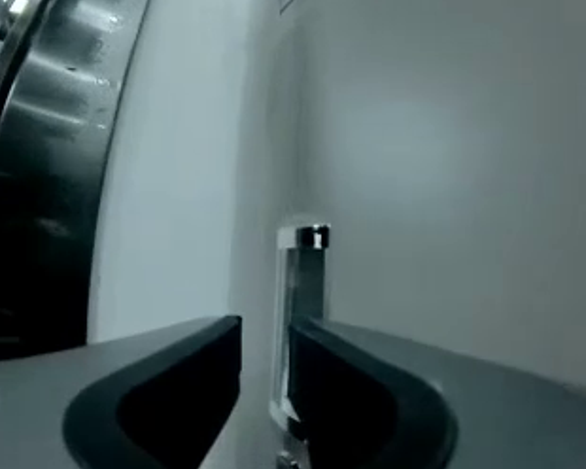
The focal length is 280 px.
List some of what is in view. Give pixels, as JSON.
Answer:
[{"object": "handle", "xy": [309, 265]}]

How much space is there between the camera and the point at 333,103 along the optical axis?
0.526ft

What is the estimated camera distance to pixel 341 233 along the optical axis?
15.4cm

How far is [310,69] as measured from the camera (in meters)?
0.175

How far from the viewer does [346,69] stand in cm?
15.3

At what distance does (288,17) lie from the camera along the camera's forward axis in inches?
7.71

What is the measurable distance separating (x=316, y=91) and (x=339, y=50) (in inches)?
1.22

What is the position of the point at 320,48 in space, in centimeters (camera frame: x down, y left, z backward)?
(-12.6, -2.2, -16.9)

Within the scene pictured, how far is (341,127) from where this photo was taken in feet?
0.510

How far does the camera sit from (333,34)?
0.160 meters

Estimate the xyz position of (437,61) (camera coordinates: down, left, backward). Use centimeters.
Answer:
(-7.4, -6.7, -10.6)

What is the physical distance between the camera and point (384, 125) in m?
0.130
